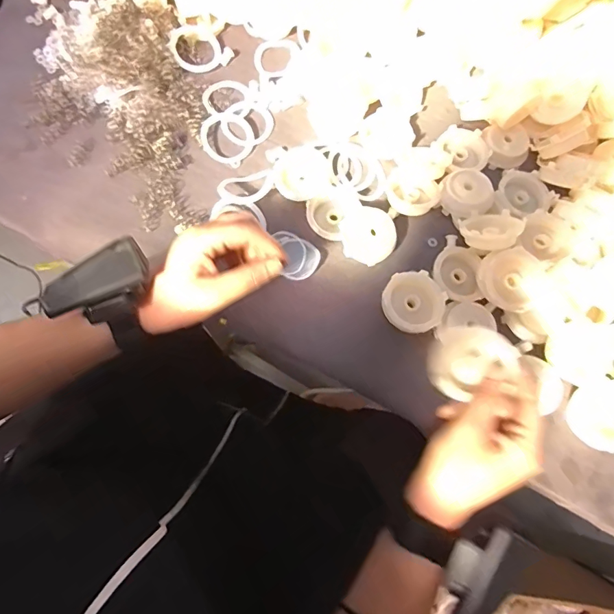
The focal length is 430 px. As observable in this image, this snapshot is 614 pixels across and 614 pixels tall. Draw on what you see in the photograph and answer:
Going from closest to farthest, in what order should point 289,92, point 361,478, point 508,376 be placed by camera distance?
point 508,376 < point 289,92 < point 361,478

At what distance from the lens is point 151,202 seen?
1.370 feet

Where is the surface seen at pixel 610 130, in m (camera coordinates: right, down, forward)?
(0.323, -0.188, 0.455)

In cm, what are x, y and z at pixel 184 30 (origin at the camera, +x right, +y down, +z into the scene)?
(-13.5, -30.6, 47.1)

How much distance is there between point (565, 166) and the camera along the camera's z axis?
424mm

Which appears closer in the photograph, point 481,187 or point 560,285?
point 560,285

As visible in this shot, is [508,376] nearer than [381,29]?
Yes

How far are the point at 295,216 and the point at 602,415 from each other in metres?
0.325

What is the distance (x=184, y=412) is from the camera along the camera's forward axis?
1.806 ft

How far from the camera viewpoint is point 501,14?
468 millimetres

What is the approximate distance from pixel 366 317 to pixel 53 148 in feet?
1.192

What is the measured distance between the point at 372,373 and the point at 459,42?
37.8cm

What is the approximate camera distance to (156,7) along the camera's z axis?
46.2 centimetres

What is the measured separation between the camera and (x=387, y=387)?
1.263 ft

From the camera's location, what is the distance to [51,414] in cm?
48.2

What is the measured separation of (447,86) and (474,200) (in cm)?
15.8

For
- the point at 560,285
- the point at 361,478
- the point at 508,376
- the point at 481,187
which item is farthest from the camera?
the point at 361,478

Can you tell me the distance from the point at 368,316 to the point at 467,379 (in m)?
0.117

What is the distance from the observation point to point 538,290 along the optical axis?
0.384 metres

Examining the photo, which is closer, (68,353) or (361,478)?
(68,353)

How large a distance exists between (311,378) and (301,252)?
30.13 inches

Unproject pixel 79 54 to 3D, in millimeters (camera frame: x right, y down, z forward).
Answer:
(-239, -266, 449)

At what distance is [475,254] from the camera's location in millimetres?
413
